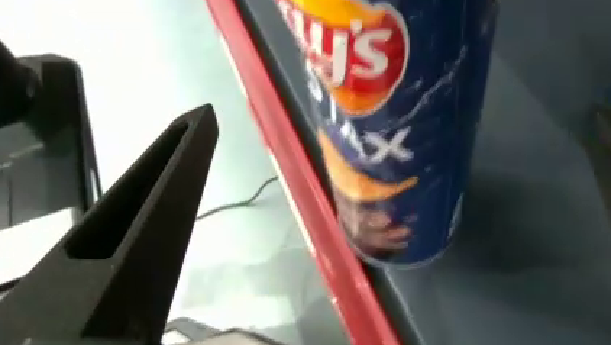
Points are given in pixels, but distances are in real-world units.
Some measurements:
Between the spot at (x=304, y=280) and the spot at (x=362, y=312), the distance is 101 centimeters.
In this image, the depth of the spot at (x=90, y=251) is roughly 9 centimeters.
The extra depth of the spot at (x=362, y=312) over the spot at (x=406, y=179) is 10 centimeters.
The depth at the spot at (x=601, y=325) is 21 centimeters.
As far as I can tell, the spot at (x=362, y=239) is 23 centimeters from the camera.
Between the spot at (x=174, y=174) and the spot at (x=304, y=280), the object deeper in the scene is the spot at (x=304, y=280).
